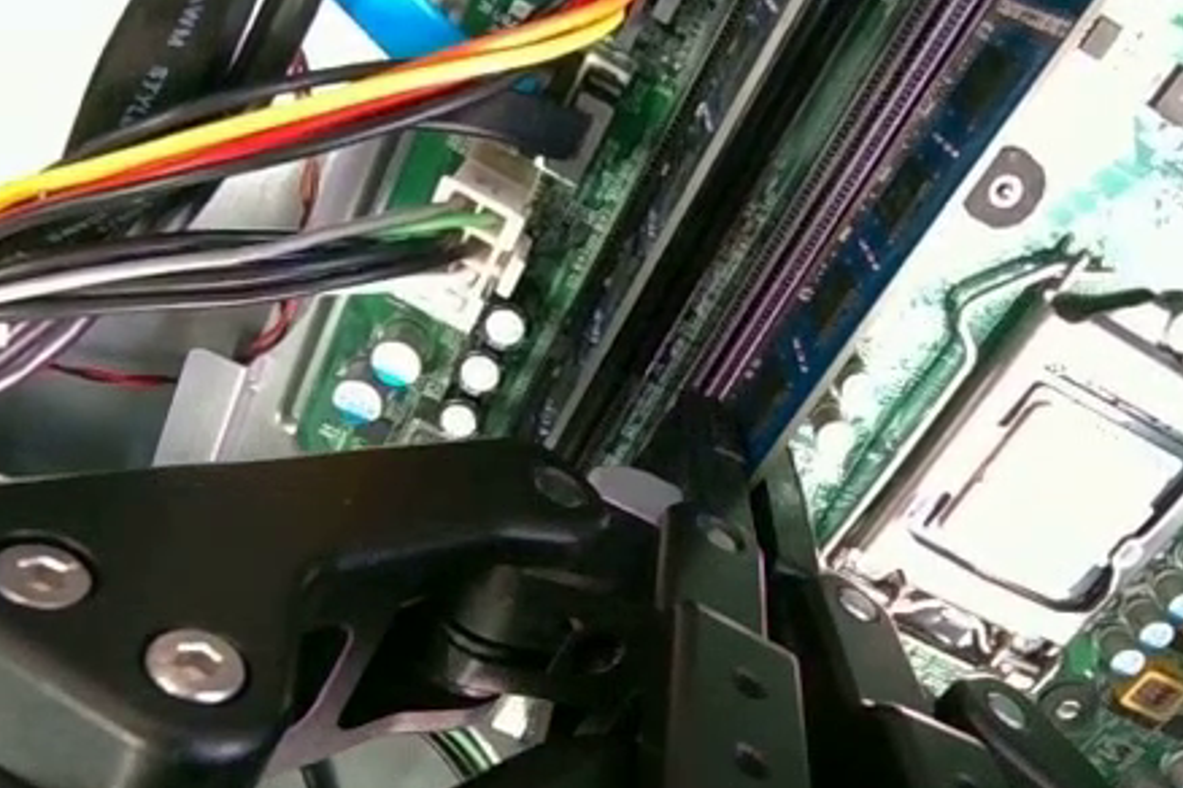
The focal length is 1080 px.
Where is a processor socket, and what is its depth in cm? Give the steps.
Position in the image: (1065, 465)
Endpoints: (954, 603), (1163, 345)
Apparent span = √((1163 - 954)² + (603 - 345)²) = 332 px
Actual span ≈ 5.5 cm
Distance from the camera = focal length × actual span / apparent span = 1080 × 5.5 / 332 = 17.9 cm
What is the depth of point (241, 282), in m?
0.119
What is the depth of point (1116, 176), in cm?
15.5
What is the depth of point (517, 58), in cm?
11.3
